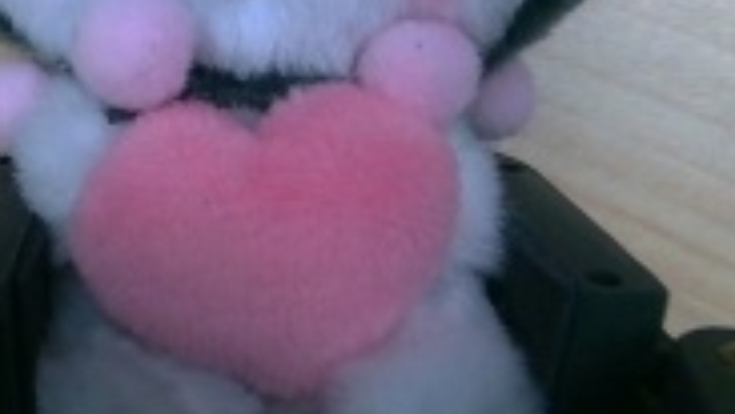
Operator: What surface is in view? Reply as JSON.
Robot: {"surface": "light wood-grain"}
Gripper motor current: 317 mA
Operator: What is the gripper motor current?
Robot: 317 mA
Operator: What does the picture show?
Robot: A blurry close-up of a fluffy white plush toy with a pink heart on its front and pink pom-poms, between dark gripper parts.
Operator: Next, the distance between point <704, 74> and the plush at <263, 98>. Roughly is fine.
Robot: 9cm
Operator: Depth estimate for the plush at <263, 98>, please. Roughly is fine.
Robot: 8cm
